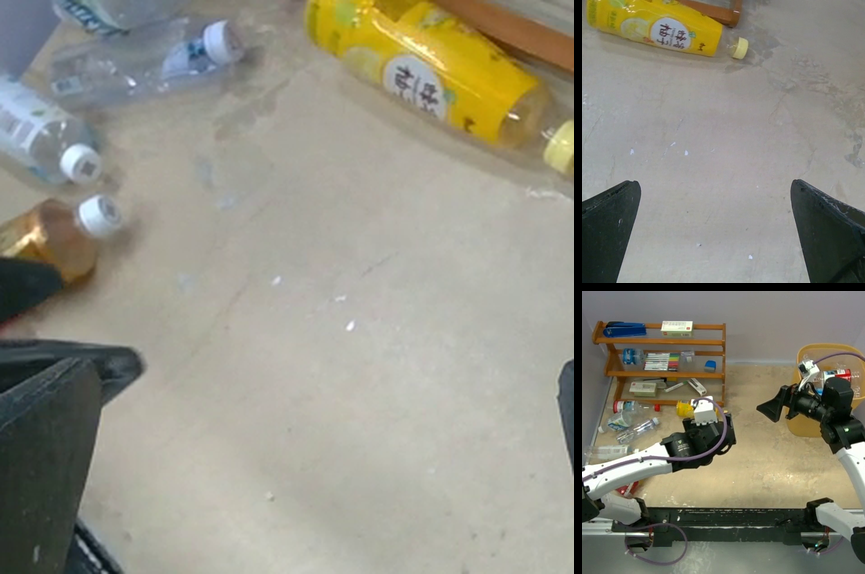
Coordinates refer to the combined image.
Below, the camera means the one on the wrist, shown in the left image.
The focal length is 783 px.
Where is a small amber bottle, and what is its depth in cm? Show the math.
Pixel: (36, 233)
Edges: (33, 209), (74, 284)
Size in pixels = sqrt((74 - 33)^2 + (284 - 209)^2) = 85 px
Physical size: about 6.7 cm
Distance = focal length * physical size / size in pixels = 783 * 6.7 / 85 = 61.7 cm
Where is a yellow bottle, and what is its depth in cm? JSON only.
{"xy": [430, 69], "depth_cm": 48.4}
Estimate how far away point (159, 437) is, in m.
0.561
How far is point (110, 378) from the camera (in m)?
0.302
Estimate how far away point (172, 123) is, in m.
0.656
